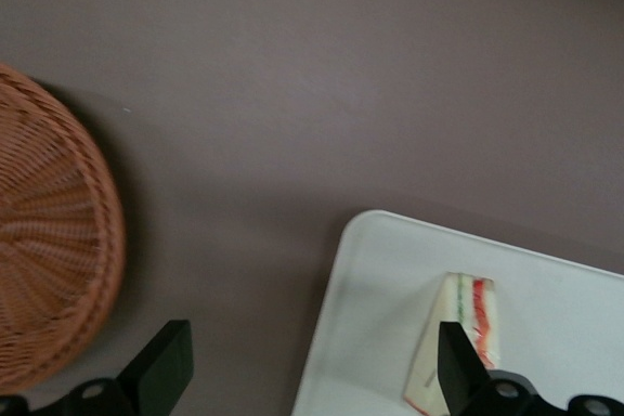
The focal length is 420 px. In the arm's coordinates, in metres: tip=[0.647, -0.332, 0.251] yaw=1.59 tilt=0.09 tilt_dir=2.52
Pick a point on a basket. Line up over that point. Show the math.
Basket: pixel (42, 242)
Where the gripper would land: (322, 222)
Error right in the picture ≈ -0.252 m
Error up in the picture ≈ -0.010 m
Picture right, in the arm's axes = (cos(yaw), sin(yaw)) = (cos(1.59), sin(1.59)) = (-0.019, 1.000)
Picture up, in the arm's axes = (-sin(yaw), cos(yaw)) = (-1.000, -0.019)
Move = error right × picture right + error up × picture up = -0.252 × (-0.019, 1.000) + (-0.010) × (-1.000, -0.019) = (0.015, -0.252) m
Goal = tip + move = (0.647, -0.332) + (0.015, -0.252) = (0.662, -0.584) m
Distance to move = √(0.015² + (-0.252)²) = 0.252 m
Already lined up (within 0.02 m)? 0.252 ≥ 0.02, so no
